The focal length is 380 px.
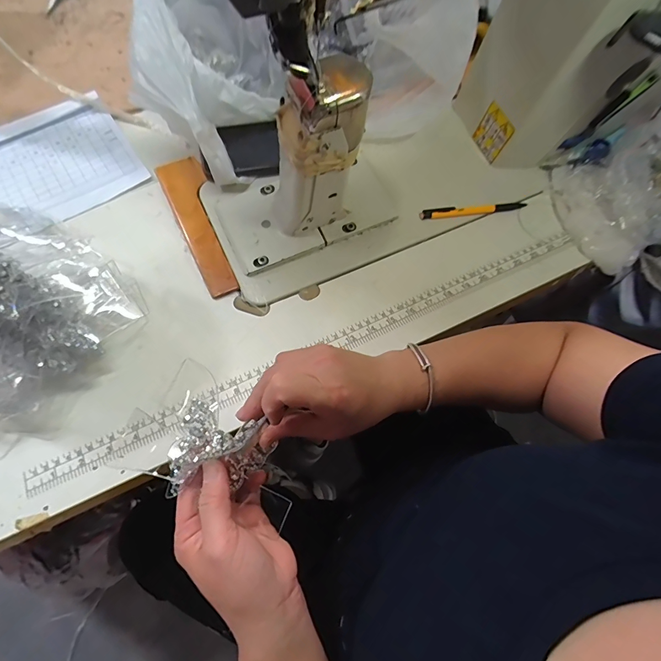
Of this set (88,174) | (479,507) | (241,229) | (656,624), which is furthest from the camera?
(88,174)

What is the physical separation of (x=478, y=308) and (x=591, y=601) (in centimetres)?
30.3

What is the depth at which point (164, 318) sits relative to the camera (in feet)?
1.374

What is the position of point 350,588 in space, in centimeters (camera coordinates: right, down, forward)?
(2.1, 27.1, 40.0)

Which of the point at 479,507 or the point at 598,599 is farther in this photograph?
the point at 479,507

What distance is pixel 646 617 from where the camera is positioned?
0.174 m

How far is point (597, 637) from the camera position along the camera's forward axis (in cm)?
17.9

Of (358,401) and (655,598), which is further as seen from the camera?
(358,401)

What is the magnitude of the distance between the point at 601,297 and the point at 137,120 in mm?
712

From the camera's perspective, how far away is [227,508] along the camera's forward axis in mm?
257

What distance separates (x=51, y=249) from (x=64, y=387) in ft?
0.515

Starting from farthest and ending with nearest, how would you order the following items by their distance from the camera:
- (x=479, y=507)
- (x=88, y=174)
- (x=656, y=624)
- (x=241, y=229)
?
(x=88, y=174)
(x=241, y=229)
(x=479, y=507)
(x=656, y=624)

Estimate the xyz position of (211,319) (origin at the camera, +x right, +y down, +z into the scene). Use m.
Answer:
(-0.131, -0.012, 0.419)

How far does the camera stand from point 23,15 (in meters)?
0.652

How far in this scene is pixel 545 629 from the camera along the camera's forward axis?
19.4 cm

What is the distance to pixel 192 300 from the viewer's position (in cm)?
42.9

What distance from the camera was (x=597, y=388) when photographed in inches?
11.60

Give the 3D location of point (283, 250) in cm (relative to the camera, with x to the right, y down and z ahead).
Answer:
(-5.4, -9.2, 44.0)

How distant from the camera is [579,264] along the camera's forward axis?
46.6 centimetres

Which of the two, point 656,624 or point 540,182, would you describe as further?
point 540,182

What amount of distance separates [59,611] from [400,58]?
1.301 metres

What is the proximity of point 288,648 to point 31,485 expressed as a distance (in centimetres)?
27.0
